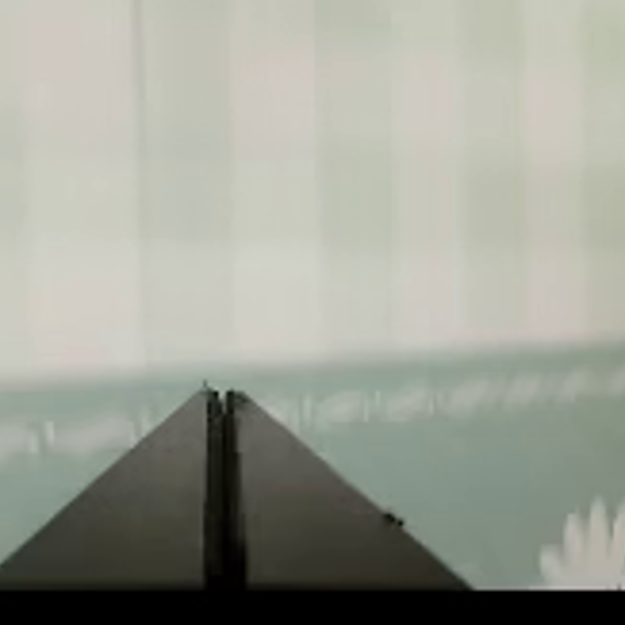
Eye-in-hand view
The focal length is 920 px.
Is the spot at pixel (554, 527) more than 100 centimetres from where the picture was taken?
no
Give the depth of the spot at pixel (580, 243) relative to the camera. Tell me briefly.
In camera coordinates, the spot at pixel (580, 243) has a depth of 45.0 centimetres.
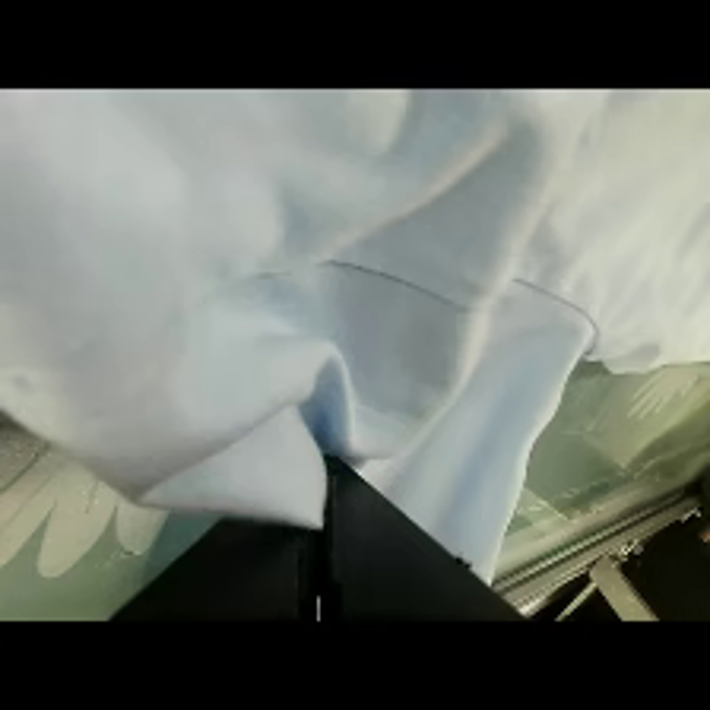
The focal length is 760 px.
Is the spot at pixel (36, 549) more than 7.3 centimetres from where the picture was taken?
yes
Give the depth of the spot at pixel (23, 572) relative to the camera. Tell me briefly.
In camera coordinates, the spot at pixel (23, 572) has a depth of 16.5 centimetres.
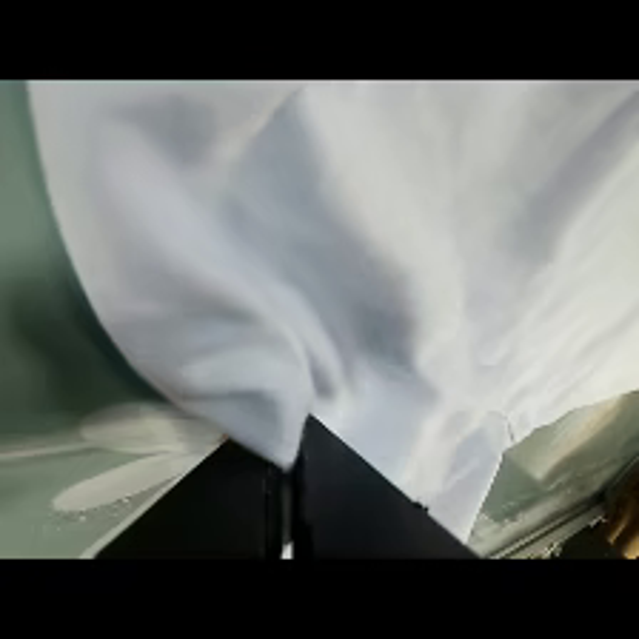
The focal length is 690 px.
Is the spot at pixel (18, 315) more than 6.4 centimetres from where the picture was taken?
yes
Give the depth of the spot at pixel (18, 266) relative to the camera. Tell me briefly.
In camera coordinates, the spot at pixel (18, 266) has a depth of 10.8 centimetres.
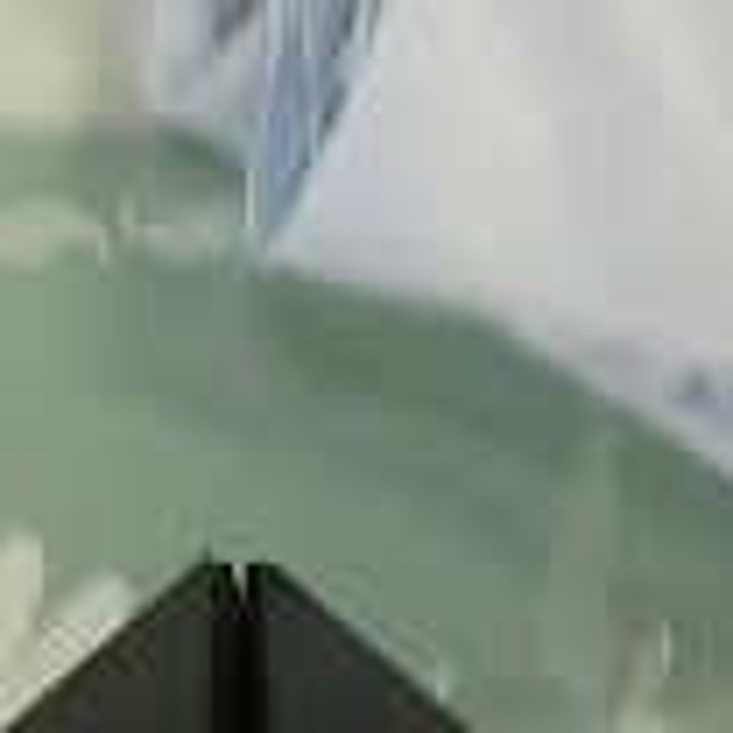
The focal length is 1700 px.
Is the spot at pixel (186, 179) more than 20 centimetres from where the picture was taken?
yes
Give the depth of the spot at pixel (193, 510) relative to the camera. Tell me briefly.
In camera coordinates, the spot at pixel (193, 510) has a depth of 34.3 centimetres.
